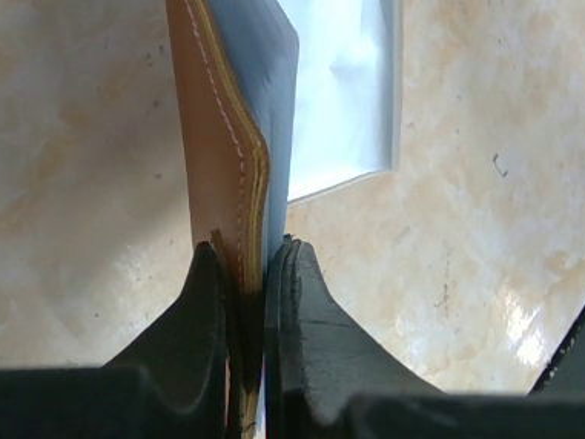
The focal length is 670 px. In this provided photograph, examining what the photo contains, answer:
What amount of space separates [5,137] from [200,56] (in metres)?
0.11

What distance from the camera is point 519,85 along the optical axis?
390 mm

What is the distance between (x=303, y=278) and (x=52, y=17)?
5.49 inches

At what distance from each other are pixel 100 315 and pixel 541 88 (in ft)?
1.00

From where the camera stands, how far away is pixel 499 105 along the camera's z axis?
37.7 cm

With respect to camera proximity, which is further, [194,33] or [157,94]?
[157,94]

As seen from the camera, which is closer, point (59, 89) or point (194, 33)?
point (194, 33)

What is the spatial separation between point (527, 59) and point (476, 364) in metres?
0.18

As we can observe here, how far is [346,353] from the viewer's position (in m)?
0.09

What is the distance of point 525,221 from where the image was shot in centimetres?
39.3

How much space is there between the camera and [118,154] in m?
0.22

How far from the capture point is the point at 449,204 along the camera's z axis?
34.4 cm

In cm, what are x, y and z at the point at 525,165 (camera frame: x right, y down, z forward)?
(13.6, -3.3, 39.4)

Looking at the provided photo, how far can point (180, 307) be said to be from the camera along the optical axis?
0.10 meters

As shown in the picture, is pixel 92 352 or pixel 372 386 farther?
pixel 92 352

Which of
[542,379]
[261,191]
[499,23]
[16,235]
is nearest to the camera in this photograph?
[261,191]

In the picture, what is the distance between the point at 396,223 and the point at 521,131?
124 millimetres

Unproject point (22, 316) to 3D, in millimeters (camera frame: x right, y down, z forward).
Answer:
(-83, 30, 202)

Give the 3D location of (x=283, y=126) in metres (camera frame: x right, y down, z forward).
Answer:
(-0.002, -0.016, 0.114)

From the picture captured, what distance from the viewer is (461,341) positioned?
35.0cm

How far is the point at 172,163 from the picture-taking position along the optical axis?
0.776ft

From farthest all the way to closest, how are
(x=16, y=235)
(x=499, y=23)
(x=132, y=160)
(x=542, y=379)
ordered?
(x=542, y=379) → (x=499, y=23) → (x=132, y=160) → (x=16, y=235)

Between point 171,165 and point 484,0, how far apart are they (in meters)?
0.22
